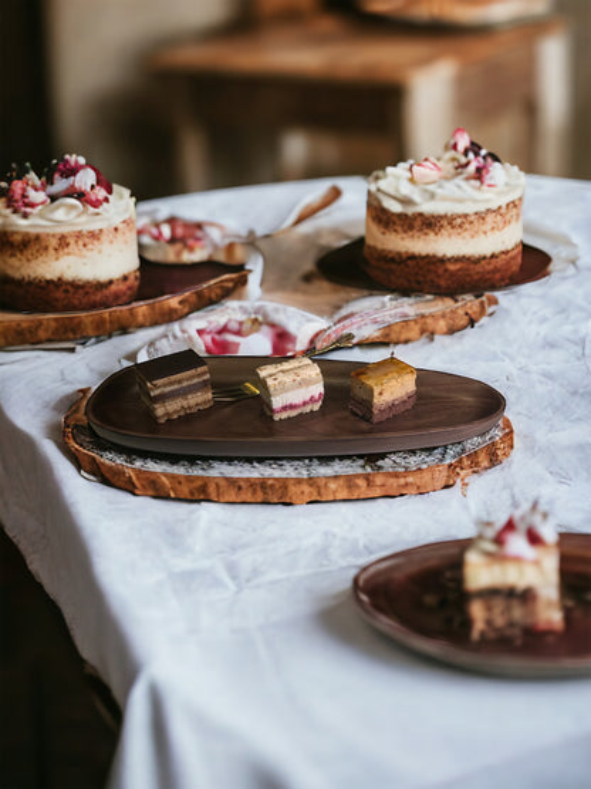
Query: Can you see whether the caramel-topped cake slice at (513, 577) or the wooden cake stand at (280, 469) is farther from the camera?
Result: the wooden cake stand
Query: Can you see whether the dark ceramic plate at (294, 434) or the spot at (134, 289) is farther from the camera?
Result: the spot at (134, 289)
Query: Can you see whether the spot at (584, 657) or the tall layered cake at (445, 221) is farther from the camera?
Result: the tall layered cake at (445, 221)
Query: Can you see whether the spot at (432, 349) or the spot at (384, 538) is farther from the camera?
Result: the spot at (432, 349)
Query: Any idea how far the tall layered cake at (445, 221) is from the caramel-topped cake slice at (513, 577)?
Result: around 62.2 cm
